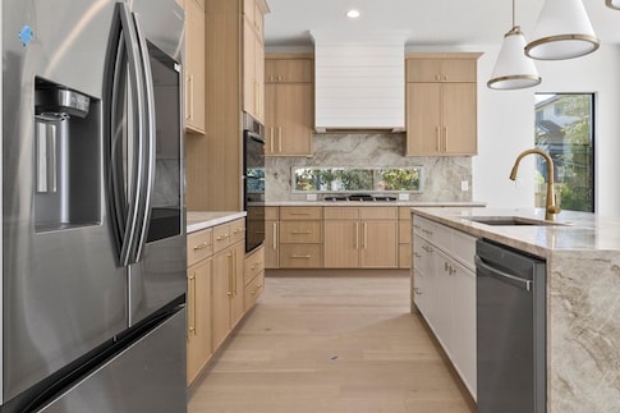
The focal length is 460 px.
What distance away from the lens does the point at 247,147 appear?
3.51m

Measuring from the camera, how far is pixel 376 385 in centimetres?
242

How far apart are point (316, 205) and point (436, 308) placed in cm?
274

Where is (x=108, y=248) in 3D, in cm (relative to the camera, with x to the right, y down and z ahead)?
(-44, 9, 106)

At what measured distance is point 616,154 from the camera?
18.4 ft

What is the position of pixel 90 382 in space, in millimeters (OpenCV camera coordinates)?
(-454, 366, 1019)

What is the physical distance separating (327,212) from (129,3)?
4281mm

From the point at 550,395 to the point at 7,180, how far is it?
4.44 feet

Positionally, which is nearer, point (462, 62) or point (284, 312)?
point (284, 312)

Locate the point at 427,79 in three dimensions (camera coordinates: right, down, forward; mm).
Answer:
(1413, -1517, 5418)

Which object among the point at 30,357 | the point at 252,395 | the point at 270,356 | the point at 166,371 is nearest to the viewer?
the point at 30,357

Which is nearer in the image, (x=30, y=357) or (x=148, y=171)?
(x=30, y=357)

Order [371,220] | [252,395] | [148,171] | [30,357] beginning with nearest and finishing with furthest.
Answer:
[30,357] → [148,171] → [252,395] → [371,220]

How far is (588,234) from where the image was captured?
5.19ft

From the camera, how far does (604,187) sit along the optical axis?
222 inches

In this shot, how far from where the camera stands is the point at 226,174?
344cm

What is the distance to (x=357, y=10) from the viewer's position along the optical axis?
14.9 feet

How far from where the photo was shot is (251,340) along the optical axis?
3.18 meters

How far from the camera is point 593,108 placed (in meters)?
5.67

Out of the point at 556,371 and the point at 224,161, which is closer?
the point at 556,371

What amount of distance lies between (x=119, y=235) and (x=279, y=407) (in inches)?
57.5

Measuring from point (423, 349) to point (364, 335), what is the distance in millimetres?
463

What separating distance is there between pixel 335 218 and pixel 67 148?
439 centimetres
